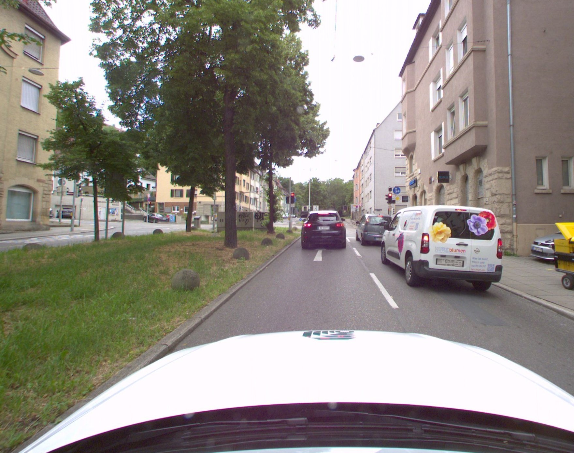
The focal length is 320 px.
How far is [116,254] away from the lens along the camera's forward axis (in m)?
8.54

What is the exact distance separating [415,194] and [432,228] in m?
19.0

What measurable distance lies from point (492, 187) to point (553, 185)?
2.18 metres

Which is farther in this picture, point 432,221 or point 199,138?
point 199,138

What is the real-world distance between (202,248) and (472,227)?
26.8 ft

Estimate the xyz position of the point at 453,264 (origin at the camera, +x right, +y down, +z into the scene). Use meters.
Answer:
(3.32, 0.75, 5.94)

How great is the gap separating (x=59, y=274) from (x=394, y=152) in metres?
43.6

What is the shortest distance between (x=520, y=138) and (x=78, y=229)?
26962 mm

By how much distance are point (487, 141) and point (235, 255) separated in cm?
1087

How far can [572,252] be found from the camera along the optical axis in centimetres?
622

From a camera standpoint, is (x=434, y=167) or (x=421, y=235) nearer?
(x=421, y=235)

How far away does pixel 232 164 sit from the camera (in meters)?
11.5

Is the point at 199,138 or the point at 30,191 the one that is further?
the point at 30,191

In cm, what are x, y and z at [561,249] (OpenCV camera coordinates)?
(622, 52, 647)

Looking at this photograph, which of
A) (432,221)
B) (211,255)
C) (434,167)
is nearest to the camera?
(432,221)

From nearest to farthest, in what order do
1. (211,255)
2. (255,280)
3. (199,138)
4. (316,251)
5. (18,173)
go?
(255,280) < (211,255) < (199,138) < (316,251) < (18,173)

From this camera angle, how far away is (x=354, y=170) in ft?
243

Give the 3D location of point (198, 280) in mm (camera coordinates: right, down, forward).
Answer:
(-1552, 944, 6024)

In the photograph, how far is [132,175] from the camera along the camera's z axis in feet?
38.5

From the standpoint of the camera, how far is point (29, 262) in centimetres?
789

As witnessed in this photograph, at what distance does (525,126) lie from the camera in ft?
36.5

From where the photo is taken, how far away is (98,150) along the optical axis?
12901 millimetres

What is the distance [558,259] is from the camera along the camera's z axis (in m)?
6.57
